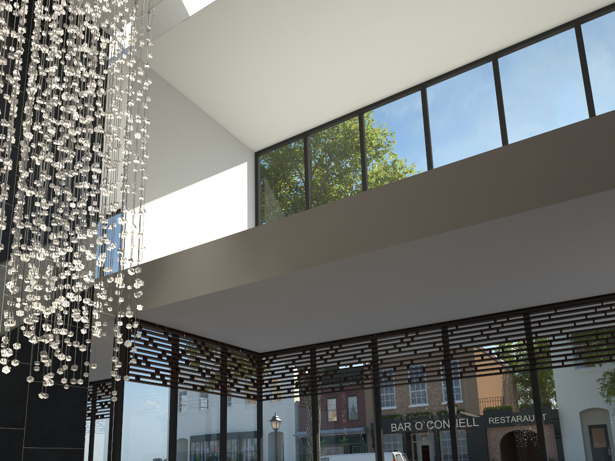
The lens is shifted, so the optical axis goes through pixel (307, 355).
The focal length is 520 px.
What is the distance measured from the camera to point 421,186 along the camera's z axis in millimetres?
3704

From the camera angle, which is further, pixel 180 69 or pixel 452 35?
pixel 180 69

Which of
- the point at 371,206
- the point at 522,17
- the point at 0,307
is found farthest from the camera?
the point at 522,17

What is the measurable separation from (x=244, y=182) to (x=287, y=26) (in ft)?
7.45

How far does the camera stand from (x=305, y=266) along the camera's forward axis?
4128 millimetres

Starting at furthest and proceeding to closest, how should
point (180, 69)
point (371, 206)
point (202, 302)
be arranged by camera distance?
point (180, 69) → point (202, 302) → point (371, 206)

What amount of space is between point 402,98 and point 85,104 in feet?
13.2

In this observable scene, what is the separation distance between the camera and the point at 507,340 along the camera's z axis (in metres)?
5.39

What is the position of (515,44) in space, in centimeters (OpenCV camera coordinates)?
(238, -357, 595)

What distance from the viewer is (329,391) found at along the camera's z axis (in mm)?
6404

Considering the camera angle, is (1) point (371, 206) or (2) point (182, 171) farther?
(2) point (182, 171)

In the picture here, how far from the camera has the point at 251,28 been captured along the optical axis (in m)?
5.63

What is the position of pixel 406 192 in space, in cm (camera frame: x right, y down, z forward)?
(72, -118, 376)

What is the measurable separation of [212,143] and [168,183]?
1.23 metres

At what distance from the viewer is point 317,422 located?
6.51 meters

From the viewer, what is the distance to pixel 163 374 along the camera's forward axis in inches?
217

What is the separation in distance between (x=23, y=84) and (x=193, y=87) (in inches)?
90.8

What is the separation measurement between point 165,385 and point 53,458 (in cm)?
137

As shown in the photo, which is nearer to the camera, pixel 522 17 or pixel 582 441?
pixel 582 441

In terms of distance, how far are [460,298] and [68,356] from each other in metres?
3.50

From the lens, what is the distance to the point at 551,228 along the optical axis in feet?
11.6

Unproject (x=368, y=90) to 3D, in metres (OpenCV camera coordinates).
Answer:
(0.78, -3.38, 6.62)

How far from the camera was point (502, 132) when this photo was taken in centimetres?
585
